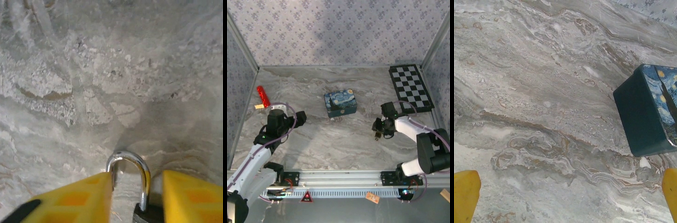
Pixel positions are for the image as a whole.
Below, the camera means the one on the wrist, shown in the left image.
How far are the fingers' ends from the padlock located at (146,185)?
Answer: 0.6cm
